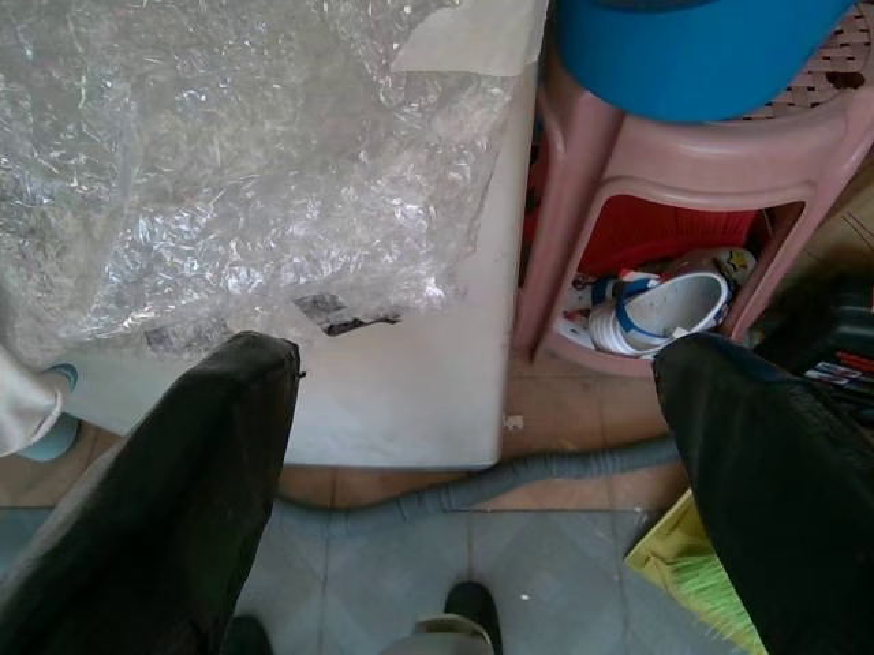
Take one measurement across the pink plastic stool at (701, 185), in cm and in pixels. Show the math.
Actual size ≈ 27.4 cm
Edge pixels: (548, 171), (835, 199)
Size in pixels = √((835 − 548)² + (199 − 171)²) = 288 px
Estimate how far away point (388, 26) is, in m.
0.149
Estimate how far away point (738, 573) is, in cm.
7.9
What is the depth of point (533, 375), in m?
0.838
